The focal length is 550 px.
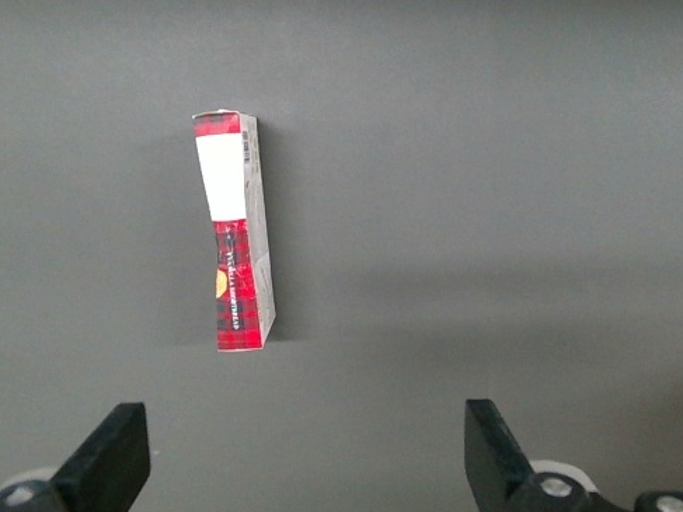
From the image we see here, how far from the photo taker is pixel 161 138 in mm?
521

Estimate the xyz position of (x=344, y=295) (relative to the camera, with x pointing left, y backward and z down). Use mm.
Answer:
(-3, -556, 40)

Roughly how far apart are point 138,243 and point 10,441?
0.27m

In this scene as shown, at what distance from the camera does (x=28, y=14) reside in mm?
497

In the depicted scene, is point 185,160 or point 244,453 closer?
point 185,160

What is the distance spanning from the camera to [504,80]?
20.06 inches

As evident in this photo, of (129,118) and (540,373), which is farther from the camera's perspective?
(540,373)

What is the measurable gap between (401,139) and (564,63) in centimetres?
16.9

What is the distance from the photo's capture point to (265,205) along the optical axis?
53.7 centimetres

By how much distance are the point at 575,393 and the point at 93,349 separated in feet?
1.67

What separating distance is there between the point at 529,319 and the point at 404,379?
0.470 ft

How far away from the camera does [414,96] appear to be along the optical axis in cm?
51.3

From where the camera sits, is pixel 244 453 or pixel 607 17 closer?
pixel 607 17

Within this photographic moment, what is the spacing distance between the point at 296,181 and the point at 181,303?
17.2 centimetres

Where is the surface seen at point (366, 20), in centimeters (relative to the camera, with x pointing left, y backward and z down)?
(-2.4, -49.9, -22.1)

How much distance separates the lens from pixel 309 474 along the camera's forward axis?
1.970 ft

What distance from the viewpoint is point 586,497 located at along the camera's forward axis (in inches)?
3.88

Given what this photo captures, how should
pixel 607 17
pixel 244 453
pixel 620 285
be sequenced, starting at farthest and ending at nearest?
pixel 244 453 > pixel 620 285 > pixel 607 17

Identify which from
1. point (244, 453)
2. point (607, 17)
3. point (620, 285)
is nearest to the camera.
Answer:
point (607, 17)

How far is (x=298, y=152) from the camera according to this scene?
52.5cm

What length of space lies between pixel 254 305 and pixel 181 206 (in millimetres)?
135

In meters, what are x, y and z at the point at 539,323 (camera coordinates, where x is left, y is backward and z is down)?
(-0.203, -0.562, 0.069)

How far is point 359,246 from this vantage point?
0.55 m
